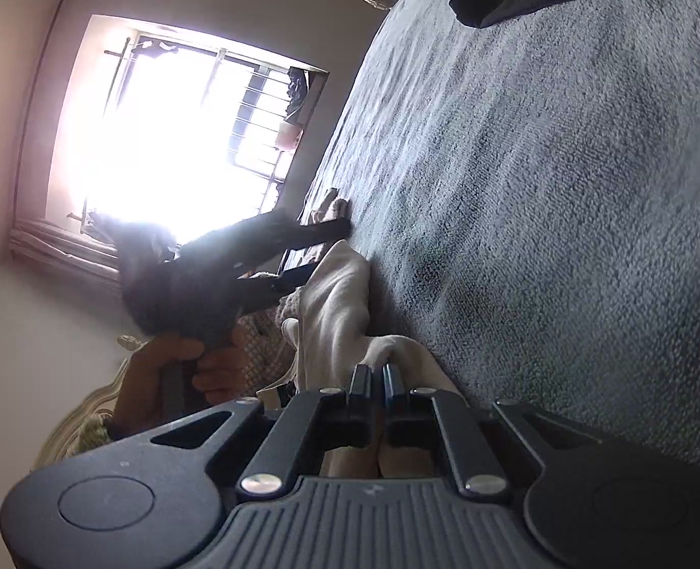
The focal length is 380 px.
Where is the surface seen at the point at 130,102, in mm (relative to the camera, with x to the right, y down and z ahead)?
(-1680, -1367, 2303)

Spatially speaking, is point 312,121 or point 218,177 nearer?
point 312,121

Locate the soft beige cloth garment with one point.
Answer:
[337,295]

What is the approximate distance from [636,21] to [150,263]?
276mm

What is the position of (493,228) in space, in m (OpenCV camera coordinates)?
(0.059, -0.023, 0.149)

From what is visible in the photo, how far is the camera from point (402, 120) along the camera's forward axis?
1.275ft

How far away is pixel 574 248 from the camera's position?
98mm

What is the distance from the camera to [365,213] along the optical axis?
16.66 inches

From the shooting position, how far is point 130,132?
2.410 m

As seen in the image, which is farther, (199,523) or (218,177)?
(218,177)

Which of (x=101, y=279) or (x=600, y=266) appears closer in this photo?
(x=600, y=266)

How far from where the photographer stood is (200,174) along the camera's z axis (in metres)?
2.728

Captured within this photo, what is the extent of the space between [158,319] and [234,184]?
2.825 metres

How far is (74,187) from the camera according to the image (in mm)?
2302

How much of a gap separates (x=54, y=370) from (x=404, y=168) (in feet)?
6.797

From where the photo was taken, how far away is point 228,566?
36 mm

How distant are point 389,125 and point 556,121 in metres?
0.353

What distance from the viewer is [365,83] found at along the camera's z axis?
85.8 centimetres
